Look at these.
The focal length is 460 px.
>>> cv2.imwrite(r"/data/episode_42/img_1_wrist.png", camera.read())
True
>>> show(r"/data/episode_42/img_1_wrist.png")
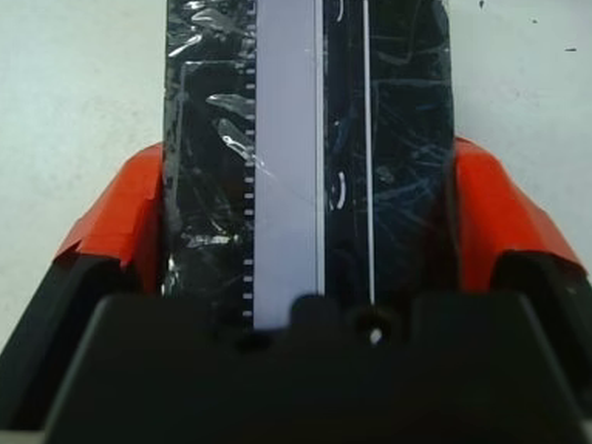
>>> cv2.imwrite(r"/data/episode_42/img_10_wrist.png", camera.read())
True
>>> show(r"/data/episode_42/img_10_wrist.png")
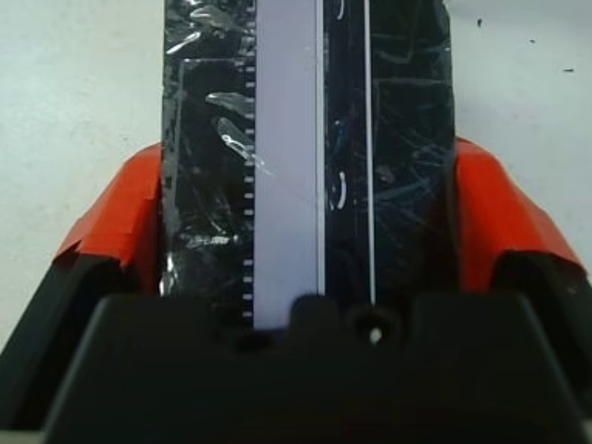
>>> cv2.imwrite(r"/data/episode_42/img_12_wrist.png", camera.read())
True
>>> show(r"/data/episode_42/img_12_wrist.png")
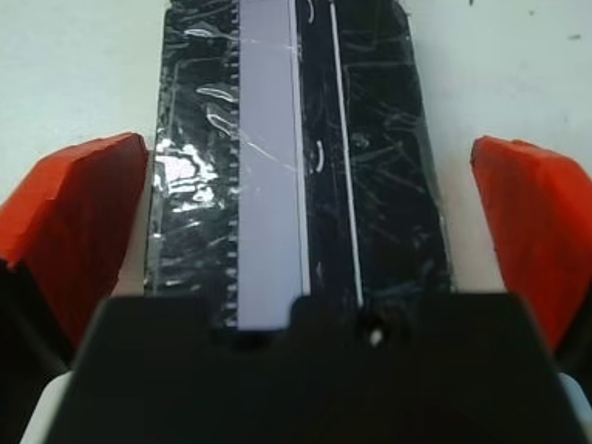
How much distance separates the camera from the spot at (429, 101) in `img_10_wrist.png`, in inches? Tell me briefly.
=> Estimated at 4.0 inches.
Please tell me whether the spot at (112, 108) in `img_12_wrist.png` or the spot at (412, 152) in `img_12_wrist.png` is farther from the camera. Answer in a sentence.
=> The spot at (112, 108) in `img_12_wrist.png` is further.
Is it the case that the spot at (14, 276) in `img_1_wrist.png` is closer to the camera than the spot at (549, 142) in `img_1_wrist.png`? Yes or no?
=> Yes
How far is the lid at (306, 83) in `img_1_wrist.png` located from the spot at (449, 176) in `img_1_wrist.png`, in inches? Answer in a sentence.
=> I'd say 1.5 inches.
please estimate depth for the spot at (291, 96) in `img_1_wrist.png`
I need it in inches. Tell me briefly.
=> Approximately 4.0 inches.
